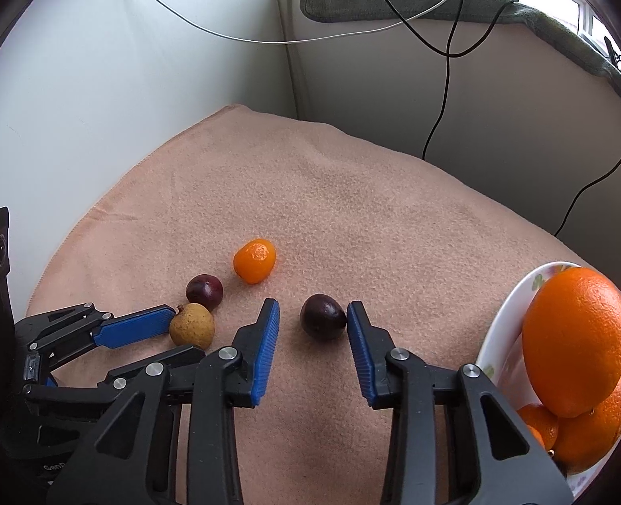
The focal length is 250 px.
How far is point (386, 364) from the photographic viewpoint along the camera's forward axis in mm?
74

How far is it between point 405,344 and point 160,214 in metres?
0.224

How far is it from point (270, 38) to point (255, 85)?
9.1 centimetres

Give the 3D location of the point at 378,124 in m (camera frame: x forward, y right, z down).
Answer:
(0.331, 0.105, -0.196)

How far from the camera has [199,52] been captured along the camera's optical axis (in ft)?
0.709

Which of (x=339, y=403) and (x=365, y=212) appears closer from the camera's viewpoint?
(x=339, y=403)

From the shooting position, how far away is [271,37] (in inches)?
11.01

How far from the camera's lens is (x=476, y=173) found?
0.275 m

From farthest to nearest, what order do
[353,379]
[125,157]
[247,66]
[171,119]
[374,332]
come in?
[247,66], [171,119], [125,157], [353,379], [374,332]

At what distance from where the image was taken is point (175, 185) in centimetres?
21.8

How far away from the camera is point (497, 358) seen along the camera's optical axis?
0.282 feet

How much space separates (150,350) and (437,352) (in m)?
0.179

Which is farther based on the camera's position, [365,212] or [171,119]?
[171,119]

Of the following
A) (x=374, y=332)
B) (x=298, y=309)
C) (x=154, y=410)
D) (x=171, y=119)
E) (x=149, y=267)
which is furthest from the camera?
(x=171, y=119)

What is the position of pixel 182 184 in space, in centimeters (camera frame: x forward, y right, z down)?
(21.7, -12.9, -6.8)

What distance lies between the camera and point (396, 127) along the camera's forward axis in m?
0.315

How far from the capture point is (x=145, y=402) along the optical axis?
50 millimetres

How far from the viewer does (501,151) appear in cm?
22.5

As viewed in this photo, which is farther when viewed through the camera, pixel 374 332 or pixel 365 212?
pixel 365 212

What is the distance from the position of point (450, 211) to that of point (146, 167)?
12.88 inches

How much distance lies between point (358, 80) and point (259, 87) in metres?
0.161

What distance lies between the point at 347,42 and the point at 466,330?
370mm

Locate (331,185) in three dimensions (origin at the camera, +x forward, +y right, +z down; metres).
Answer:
(0.190, 0.017, -0.053)
